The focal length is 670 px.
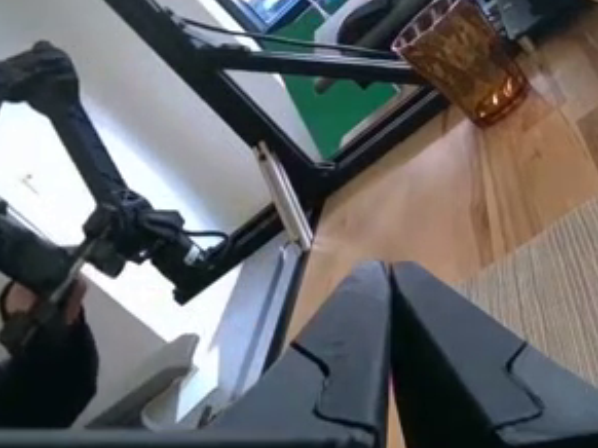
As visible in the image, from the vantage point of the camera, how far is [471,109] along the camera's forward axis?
0.619 m

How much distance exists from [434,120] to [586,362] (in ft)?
1.566

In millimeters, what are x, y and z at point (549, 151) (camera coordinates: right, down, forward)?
(193, -56, 502)

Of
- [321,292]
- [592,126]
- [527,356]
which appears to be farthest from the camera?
[321,292]

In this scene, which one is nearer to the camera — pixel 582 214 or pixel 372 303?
pixel 372 303

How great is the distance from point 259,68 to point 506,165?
0.334 m

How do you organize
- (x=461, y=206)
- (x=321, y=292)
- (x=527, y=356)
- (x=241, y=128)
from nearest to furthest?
(x=527, y=356) < (x=461, y=206) < (x=321, y=292) < (x=241, y=128)

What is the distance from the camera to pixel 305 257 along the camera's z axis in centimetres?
74.2

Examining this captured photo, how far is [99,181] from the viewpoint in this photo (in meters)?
0.901

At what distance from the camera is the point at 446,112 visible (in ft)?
2.401

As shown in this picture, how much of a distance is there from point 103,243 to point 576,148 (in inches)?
25.00

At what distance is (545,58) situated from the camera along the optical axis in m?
0.634

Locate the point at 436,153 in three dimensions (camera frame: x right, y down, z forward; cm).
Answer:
(14.1, -7.3, 67.2)

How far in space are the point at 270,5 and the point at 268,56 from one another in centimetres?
277.0

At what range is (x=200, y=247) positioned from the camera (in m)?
0.959

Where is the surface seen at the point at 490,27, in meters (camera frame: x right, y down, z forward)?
(0.176, -0.180, 0.592)

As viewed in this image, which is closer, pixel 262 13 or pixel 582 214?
pixel 582 214

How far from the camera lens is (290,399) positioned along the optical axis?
64 mm

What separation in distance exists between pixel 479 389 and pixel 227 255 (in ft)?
2.901

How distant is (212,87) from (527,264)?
47.8cm

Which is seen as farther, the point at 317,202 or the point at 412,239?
the point at 317,202

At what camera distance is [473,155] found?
23.58 inches

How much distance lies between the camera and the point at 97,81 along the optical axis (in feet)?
10.293
